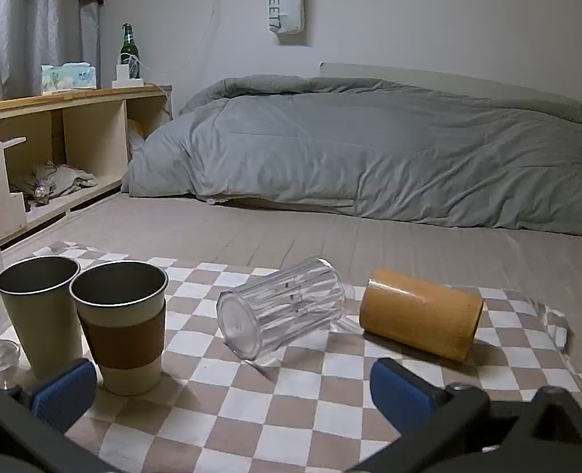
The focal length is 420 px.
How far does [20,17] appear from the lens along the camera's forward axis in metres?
1.040

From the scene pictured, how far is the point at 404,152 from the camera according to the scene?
1.135 m

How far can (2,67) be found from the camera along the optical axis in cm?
101.5

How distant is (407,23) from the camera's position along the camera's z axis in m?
1.332

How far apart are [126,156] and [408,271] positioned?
3.072ft

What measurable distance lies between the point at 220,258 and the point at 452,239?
0.554 metres

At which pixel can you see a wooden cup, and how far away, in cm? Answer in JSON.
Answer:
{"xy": [422, 315], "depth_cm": 40.2}

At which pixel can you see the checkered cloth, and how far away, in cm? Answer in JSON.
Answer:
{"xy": [302, 408], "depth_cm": 34.3}

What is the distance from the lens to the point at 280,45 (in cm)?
142.5

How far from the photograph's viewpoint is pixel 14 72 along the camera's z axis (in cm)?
107.3

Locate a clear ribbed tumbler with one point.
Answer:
(282,308)

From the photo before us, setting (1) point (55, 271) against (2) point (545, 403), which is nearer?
(2) point (545, 403)

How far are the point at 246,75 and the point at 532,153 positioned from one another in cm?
101.4

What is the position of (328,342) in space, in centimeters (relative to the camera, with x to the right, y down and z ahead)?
(4.2, 11.2, 44.1)

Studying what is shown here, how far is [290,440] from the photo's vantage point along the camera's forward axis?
0.308 m

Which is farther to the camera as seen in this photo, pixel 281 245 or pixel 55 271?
pixel 281 245

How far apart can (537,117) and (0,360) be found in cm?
152.0

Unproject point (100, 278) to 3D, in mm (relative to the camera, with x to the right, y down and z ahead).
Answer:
(-171, 37, 356)

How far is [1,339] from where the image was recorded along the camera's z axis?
1.263 feet

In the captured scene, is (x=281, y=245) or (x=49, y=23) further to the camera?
(x=49, y=23)
